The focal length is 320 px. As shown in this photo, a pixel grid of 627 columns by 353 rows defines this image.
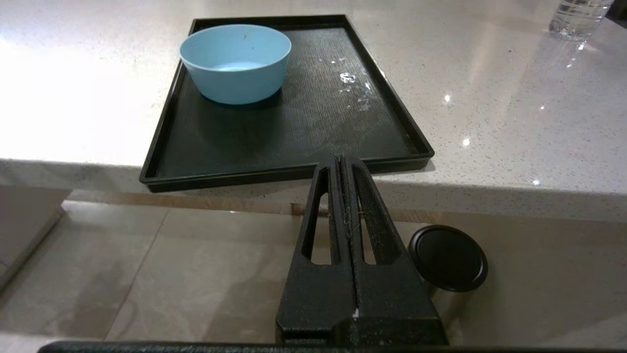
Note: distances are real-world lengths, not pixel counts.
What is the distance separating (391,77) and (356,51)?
0.074 metres

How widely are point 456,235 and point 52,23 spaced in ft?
3.266

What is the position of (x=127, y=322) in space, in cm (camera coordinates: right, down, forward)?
(-58.9, 45.8, 99.3)

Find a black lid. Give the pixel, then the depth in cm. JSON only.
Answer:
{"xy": [448, 257], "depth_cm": 83.7}

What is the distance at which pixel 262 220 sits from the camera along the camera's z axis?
4.260ft

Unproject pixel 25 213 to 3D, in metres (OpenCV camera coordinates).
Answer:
(-0.973, 0.114, 1.056)

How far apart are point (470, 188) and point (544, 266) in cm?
54.0

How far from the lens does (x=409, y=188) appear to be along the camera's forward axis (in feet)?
0.888

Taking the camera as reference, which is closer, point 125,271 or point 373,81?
point 373,81

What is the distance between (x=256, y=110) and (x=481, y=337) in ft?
3.051

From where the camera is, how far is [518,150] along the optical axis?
0.302 meters

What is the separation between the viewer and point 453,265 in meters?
0.821

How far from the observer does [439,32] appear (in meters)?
0.516

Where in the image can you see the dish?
(235, 64)

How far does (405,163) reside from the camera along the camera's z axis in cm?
27.1

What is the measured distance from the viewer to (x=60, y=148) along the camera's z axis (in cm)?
28.4

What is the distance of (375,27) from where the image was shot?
52.3cm

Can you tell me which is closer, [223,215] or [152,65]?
[152,65]

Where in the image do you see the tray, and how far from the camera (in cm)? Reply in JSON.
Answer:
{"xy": [294, 133], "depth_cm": 30.9}

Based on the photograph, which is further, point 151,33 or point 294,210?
point 294,210
